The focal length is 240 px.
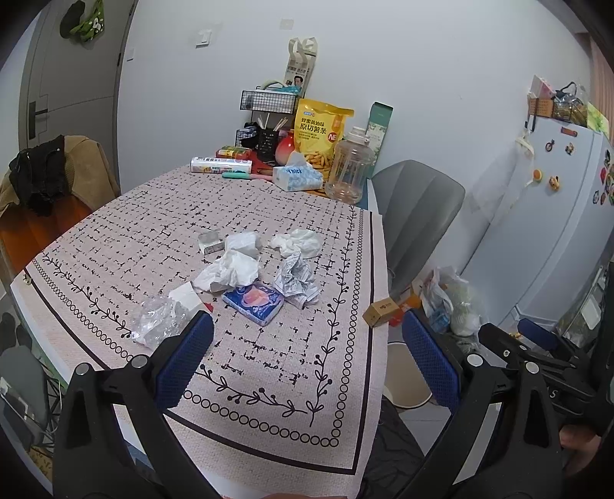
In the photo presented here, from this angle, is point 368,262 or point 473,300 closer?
point 368,262

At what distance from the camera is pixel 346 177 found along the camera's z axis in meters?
0.67

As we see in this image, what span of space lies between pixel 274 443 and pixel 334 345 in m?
0.15

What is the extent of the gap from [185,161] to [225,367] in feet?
4.57

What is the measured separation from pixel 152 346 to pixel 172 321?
3.9 centimetres

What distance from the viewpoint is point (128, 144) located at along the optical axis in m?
1.28

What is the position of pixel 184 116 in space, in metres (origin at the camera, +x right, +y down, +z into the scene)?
(-0.729, -0.769, 1.114)

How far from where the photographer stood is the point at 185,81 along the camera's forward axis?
3.274ft

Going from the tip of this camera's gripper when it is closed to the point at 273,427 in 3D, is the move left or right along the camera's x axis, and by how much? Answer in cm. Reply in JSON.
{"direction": "left", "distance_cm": 3.3}

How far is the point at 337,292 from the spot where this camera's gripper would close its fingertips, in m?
0.26

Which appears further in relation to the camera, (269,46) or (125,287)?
(269,46)

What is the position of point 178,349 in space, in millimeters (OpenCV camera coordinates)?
(-52, 42, 80)

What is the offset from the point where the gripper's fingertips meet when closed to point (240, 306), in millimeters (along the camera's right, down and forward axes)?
(-86, 43, 161)

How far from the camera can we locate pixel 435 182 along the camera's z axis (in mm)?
834

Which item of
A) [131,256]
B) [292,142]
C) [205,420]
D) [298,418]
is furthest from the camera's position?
[292,142]

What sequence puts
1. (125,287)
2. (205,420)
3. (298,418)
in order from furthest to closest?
(125,287) → (298,418) → (205,420)

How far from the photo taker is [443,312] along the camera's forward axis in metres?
0.97

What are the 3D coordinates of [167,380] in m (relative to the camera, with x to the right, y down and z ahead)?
(-0.051, 0.050, 0.066)

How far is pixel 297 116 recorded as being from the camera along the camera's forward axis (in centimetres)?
75.0

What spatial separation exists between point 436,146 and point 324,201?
708 millimetres

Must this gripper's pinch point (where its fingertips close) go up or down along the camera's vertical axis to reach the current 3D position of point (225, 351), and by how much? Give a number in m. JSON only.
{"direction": "down", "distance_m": 0.091}

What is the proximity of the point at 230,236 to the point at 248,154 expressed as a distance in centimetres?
48.7

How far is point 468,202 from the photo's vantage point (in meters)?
1.01

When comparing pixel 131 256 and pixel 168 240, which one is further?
pixel 168 240

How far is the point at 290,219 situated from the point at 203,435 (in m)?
0.46

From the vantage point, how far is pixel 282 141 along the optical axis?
0.84 m

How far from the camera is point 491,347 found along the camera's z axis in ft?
0.42
